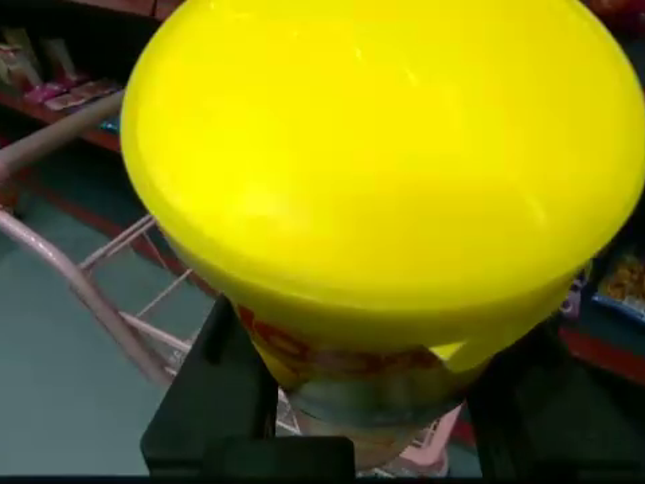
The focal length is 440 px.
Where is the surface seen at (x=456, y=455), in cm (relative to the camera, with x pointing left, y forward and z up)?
(-32.5, 103.5, -51.7)

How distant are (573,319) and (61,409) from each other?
1.33 metres

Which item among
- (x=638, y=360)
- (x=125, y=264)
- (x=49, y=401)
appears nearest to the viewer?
(x=638, y=360)

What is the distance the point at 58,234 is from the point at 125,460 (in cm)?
103.4

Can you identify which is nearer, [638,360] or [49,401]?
[638,360]

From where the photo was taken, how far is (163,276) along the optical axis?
1561mm

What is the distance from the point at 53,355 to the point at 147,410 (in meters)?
0.40

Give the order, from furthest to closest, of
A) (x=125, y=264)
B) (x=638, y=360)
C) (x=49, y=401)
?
(x=125, y=264) > (x=49, y=401) > (x=638, y=360)

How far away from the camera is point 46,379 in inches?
51.40

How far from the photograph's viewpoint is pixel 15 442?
3.896 feet

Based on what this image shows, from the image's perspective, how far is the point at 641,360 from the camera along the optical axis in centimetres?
67.8

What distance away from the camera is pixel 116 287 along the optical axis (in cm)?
154.4

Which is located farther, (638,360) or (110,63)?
(110,63)

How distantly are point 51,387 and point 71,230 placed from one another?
73.0cm

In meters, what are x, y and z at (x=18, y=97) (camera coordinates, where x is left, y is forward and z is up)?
(1.007, 1.459, 0.479)

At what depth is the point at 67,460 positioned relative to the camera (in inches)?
45.18

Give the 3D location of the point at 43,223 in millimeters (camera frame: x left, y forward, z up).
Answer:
(1155, 1821, 75)

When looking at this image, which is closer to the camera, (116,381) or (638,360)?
(638,360)

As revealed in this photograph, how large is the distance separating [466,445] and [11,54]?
1828 mm

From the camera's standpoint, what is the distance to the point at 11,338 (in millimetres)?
1413

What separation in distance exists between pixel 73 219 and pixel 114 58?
0.72 m

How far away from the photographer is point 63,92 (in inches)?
57.06

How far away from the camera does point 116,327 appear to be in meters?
0.48
